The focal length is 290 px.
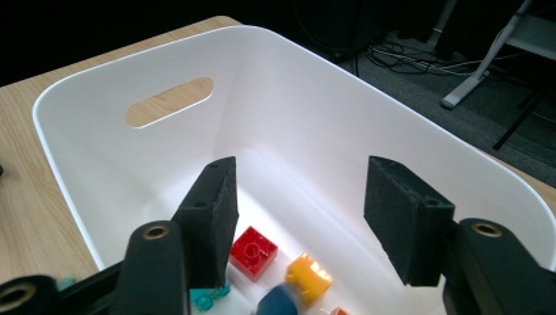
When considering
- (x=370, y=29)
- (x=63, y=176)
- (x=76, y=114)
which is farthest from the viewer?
(x=370, y=29)

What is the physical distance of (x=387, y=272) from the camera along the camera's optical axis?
0.257 metres

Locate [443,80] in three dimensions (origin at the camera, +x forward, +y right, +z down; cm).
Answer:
(168.4, 98.9, -45.6)

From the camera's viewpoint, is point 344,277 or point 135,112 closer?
point 344,277

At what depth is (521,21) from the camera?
1.408m

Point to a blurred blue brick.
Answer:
(279,302)

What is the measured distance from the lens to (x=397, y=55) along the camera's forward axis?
1.824 m

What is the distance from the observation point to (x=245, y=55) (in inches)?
10.16

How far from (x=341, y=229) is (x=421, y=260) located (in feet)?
0.716

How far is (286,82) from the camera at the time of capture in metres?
0.250

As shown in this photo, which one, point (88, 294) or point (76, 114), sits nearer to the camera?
point (88, 294)

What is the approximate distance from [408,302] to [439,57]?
2.036 m

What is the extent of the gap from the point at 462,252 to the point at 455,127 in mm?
1603

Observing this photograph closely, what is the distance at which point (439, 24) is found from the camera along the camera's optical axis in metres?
1.883

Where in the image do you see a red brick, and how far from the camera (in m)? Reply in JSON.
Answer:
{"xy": [252, 250], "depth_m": 0.240}

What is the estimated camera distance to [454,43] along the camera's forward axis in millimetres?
1794

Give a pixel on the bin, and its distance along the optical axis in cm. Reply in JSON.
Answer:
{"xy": [294, 104], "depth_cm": 25.8}

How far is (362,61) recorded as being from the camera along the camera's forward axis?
1.773 meters

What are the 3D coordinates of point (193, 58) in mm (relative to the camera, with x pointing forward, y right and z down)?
(236, -70, -82)

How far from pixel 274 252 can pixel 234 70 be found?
0.168 meters
